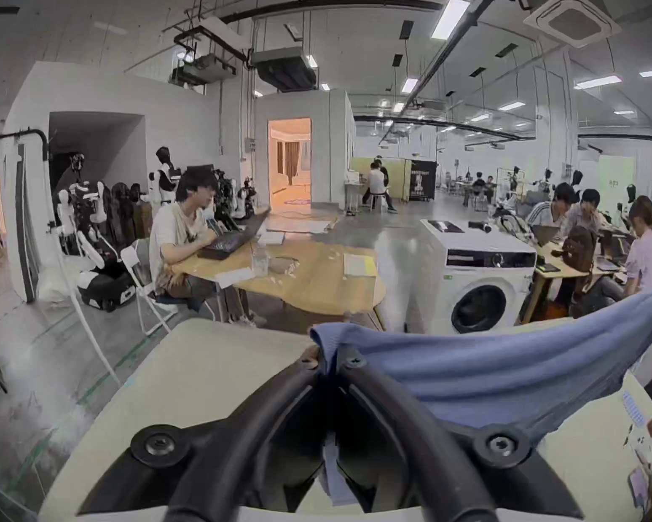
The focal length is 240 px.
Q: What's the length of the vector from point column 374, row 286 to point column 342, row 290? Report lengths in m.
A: Straight-line distance, point column 374, row 286 to point column 342, row 290: 0.14 metres.
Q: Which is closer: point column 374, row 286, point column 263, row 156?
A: Measured from the camera, the closer of point column 374, row 286 and point column 263, row 156 is point column 374, row 286.
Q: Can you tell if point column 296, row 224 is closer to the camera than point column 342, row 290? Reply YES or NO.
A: NO
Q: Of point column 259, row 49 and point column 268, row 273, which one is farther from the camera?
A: Between point column 259, row 49 and point column 268, row 273, the one that lies farther from the camera is point column 259, row 49.
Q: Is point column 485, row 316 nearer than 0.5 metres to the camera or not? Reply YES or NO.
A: NO
